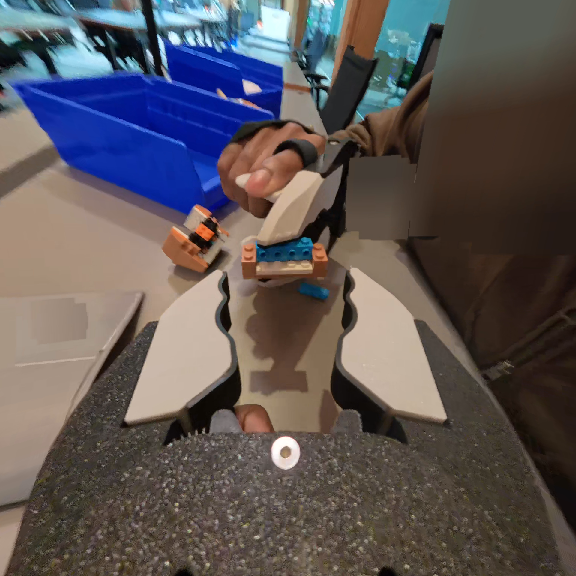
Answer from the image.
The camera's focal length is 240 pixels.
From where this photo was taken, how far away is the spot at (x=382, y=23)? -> Approximately 123 cm.
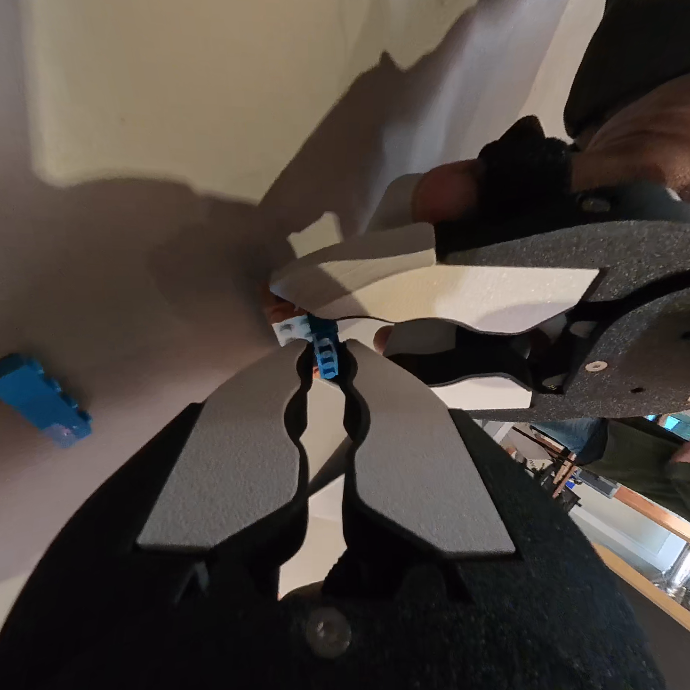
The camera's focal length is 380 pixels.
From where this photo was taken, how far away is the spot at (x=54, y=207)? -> Approximately 10 cm.
